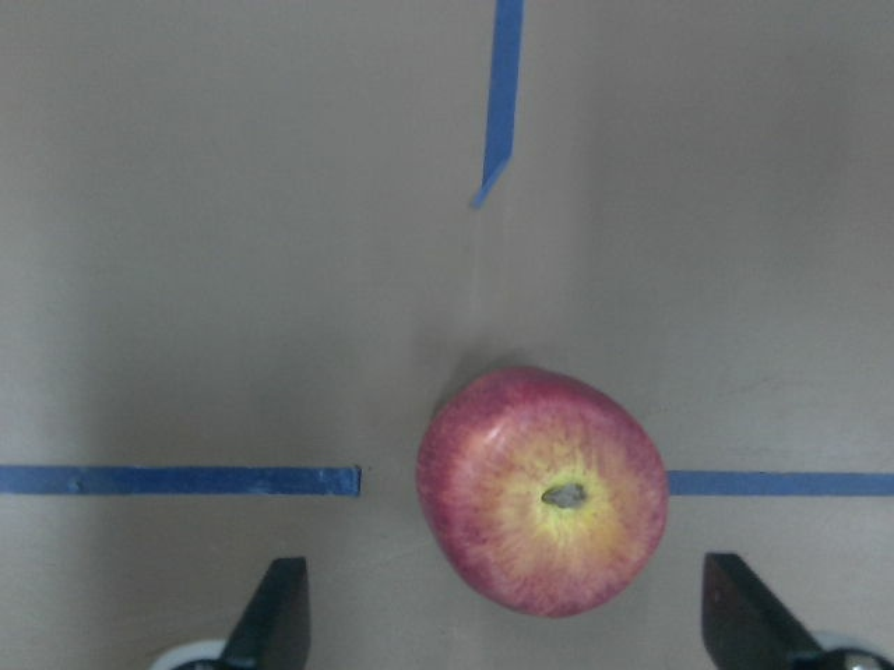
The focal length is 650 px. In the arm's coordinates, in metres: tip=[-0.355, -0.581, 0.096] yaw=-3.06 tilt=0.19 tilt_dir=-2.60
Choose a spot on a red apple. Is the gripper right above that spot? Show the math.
Red apple: at (541, 480)
Where the gripper would land: (473, 525)
Gap right in the picture ≈ 0.020 m
Gap up in the picture ≈ 0.013 m
Picture right, in the arm's axes = (cos(yaw), sin(yaw)) = (cos(-3.06), sin(-3.06)) = (-0.997, -0.082)
Picture up, in the arm's axes = (-sin(yaw), cos(yaw)) = (0.082, -0.997)
Move = gap right × picture right + gap up × picture up = 0.020 × (-0.997, -0.082) + 0.013 × (0.082, -0.997) = (-0.019, -0.015) m
New position = tip + move = (-0.355, -0.581) + (-0.019, -0.015) = (-0.374, -0.596) m
Distance to move = √((-0.019)² + (-0.015)²) = 0.024 m
Lined up (within 0.02 m)? 0.024 ≥ 0.02, so no
